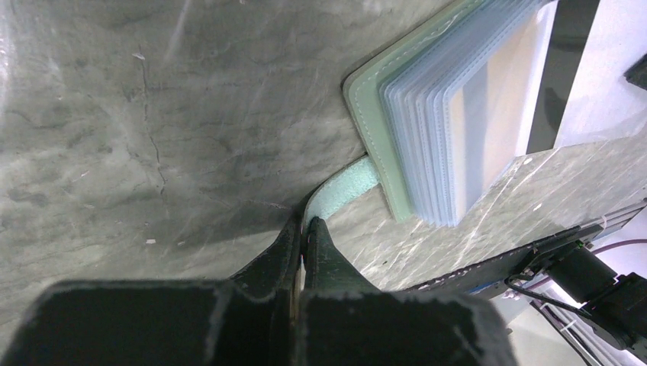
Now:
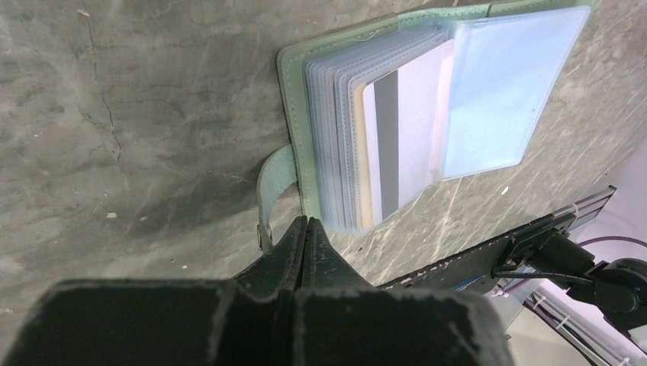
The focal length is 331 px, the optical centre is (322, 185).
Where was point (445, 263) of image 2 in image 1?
[463, 271]
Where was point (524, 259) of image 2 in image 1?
[542, 269]
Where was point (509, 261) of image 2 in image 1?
[527, 269]
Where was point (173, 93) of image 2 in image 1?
[222, 130]
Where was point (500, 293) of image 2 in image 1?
[511, 295]
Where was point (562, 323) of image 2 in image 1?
[567, 327]
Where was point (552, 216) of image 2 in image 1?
[578, 228]
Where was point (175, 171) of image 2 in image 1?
[216, 202]
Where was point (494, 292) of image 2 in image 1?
[505, 295]
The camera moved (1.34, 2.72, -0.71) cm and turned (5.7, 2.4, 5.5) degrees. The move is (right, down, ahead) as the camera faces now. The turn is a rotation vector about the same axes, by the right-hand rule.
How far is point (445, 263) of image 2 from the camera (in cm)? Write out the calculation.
Same point in image 1: (463, 271)
Lens distortion: small
With the camera's turn undone = (463, 271) rotated by (-5.7, -2.4, -5.5) degrees = (460, 292)
Disparity in y = 292 - 263 = 29 px
Pixels from centre = 292 - 185 = 107 px
Depth = (focal length × move down - pixels from centre × move ahead) / disparity = (331 × 2.72 - 107 × (-0.71)) / 29 = (900.32 - (-75.97)) / 29 = 976.29 / 29 = 33.7 cm
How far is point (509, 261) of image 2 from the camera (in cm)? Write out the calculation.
Same point in image 1: (527, 269)
Lens distortion: small
With the camera's turn undone = (527, 269) rotated by (-5.7, -2.4, -5.5) degrees = (522, 283)
Disparity in y = 283 - 261 = 22 px
Pixels from centre = 283 - 185 = 98 px
Depth = (focal length × move down - pixels from centre × move ahead) / disparity = (331 × 2.72 - 98 × (-0.71)) / 22 = (900.32 - (-69.58)) / 22 = 969.9 / 22 = 44.1 cm
